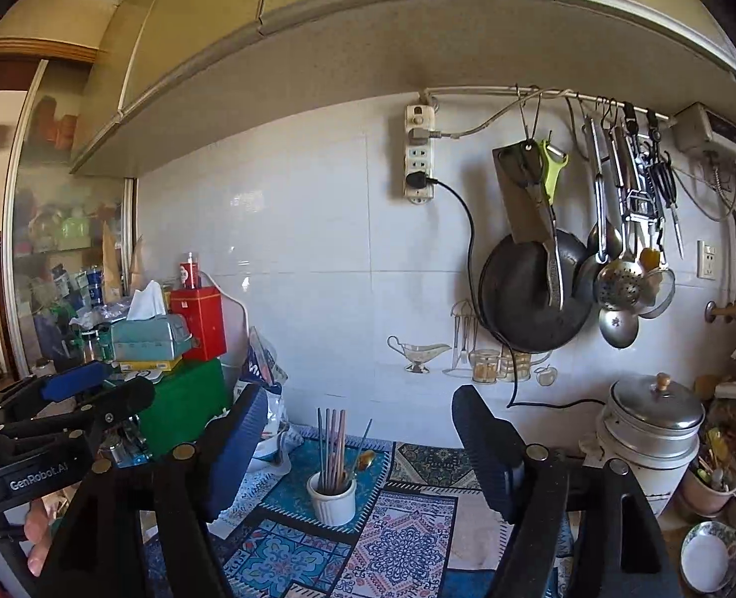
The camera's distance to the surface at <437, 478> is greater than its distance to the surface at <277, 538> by 181 millimeters.
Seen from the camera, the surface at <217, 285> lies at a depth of 778 millimeters.
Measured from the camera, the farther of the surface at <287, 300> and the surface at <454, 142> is the surface at <287, 300>.
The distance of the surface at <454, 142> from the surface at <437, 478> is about 733 millimeters.
